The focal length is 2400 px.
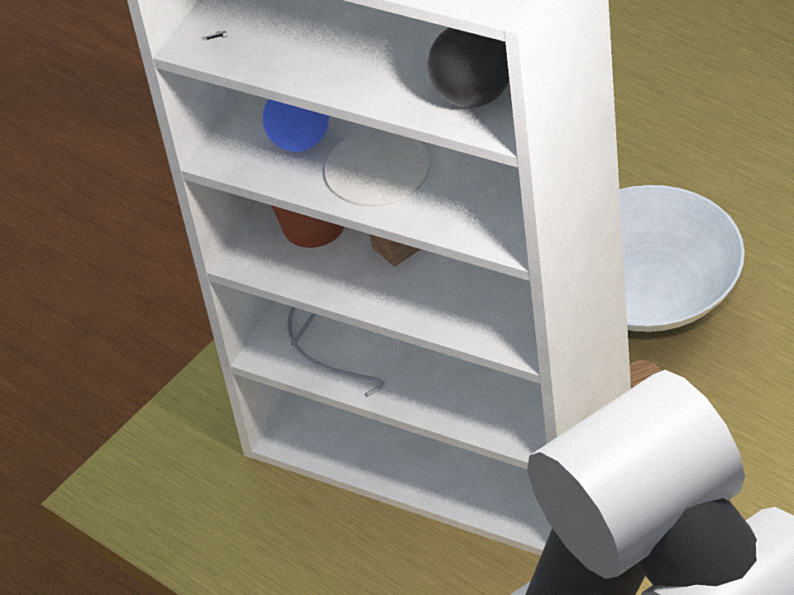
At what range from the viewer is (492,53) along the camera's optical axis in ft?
6.03

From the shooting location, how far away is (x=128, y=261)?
383.5cm

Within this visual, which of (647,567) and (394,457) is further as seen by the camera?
(394,457)

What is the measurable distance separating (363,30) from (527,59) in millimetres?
228

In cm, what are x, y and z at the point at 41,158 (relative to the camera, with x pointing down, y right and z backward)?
(-23.3, -59.5, -401.5)

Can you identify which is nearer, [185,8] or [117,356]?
[185,8]

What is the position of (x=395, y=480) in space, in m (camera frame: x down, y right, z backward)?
(0.177, -0.001, -2.311)

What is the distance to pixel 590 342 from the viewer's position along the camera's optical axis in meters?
2.10

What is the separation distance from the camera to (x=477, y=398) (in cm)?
219.7

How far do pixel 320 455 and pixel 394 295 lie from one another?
0.28m

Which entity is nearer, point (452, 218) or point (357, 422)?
point (452, 218)

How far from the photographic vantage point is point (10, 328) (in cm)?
376.6

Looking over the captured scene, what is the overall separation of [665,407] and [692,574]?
0.12 m

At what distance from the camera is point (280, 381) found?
2.24 meters

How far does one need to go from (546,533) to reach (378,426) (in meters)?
0.21

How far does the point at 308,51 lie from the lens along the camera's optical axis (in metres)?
1.95

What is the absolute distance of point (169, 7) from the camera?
196.5 cm

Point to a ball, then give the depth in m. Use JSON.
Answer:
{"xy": [468, 68], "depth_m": 1.834}
